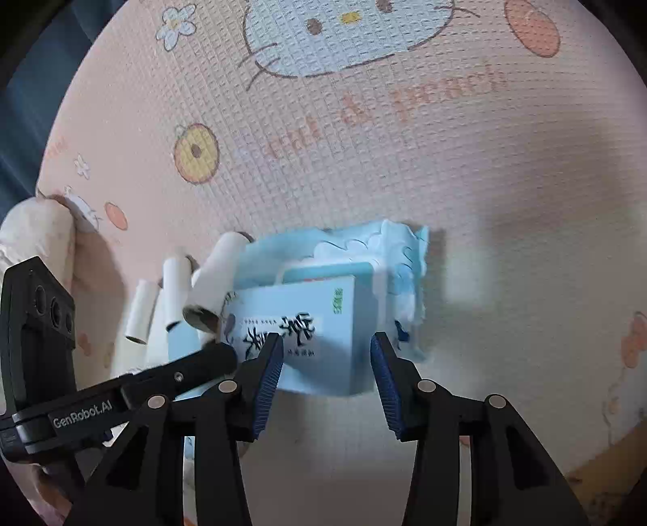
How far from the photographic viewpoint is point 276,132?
0.177 m

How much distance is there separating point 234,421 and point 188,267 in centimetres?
29.3

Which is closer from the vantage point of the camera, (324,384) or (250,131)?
(324,384)

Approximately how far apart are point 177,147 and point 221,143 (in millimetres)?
57

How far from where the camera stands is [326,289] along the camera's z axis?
12.9 centimetres

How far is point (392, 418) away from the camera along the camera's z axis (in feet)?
0.243

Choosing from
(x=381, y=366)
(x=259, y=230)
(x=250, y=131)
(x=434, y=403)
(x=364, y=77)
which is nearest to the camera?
(x=434, y=403)

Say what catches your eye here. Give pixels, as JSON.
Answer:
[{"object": "glossy rectangular carton", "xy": [307, 336]}]

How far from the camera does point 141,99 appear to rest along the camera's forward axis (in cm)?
16.1

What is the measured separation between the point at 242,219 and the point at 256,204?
2.7 cm

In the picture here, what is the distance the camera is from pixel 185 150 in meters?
0.201

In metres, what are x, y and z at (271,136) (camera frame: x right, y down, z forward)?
(-0.041, -0.110, 0.180)

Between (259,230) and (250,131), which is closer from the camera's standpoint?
(250,131)

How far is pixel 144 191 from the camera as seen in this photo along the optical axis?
0.803ft

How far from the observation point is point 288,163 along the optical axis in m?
0.192

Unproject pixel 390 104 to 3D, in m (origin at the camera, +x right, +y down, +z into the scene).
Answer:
(0.046, -0.112, 0.136)

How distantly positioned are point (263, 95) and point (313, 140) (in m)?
0.057

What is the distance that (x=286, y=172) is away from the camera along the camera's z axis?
0.199 m
